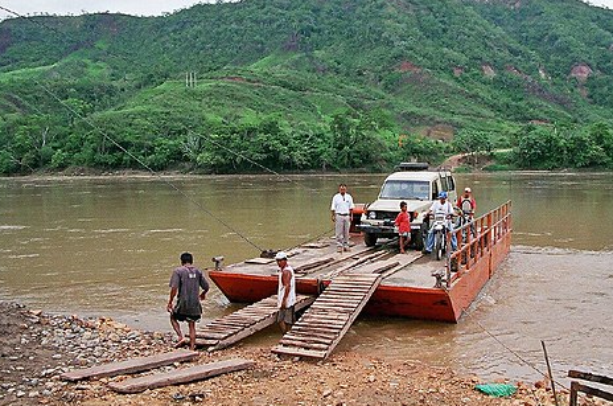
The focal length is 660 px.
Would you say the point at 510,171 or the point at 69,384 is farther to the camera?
the point at 510,171

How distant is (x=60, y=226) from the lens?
27.6m

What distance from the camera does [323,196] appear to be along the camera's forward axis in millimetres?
41646

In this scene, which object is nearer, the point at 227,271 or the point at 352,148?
the point at 227,271

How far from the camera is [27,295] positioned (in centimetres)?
1533

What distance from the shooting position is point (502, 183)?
52340mm

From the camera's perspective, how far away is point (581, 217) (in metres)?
28.6

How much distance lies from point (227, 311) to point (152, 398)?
5.73 metres

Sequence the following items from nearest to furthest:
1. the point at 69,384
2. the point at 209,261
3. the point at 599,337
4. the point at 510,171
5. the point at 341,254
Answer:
the point at 69,384
the point at 599,337
the point at 341,254
the point at 209,261
the point at 510,171

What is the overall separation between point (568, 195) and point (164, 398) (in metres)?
37.6

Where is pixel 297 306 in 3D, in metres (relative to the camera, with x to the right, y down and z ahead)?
(-0.14, 1.72, 11.15)

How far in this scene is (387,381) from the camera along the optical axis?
819cm

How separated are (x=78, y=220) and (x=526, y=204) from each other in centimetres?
2263

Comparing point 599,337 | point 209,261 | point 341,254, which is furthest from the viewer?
point 209,261

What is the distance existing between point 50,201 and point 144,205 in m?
7.27

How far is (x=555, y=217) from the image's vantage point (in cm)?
2878

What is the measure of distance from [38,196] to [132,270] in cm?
2978

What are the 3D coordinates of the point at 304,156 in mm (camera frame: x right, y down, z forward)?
(-178, -4592, 65131)

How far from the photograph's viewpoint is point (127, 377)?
26.3 ft

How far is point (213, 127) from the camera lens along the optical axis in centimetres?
6964

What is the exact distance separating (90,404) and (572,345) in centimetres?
752

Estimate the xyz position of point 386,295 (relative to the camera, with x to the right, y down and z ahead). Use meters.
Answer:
(1.39, 1.61, 11.48)
